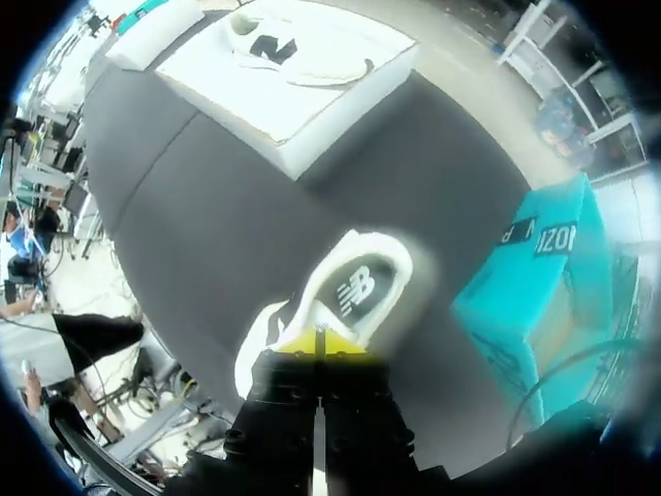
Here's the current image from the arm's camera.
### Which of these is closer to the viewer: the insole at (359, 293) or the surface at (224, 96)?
The insole at (359, 293) sits closer.

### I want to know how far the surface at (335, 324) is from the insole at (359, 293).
Just about 2.2 in.

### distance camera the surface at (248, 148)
I'd estimate 11.7 in.

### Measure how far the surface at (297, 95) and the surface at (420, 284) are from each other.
13.8 in

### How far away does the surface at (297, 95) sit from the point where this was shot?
About 11.6 in from the camera.

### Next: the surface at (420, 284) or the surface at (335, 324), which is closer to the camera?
The surface at (335, 324) is in front.

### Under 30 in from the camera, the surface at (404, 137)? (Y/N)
Y

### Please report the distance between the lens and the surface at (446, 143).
Approximately 11.1 in.

